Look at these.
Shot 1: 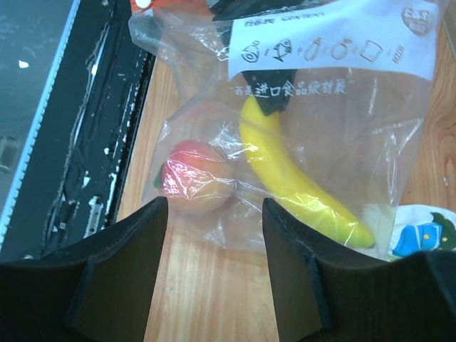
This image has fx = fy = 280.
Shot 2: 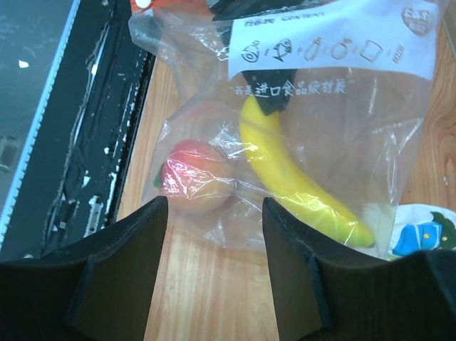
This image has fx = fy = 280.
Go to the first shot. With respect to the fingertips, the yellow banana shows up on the right side of the frame.
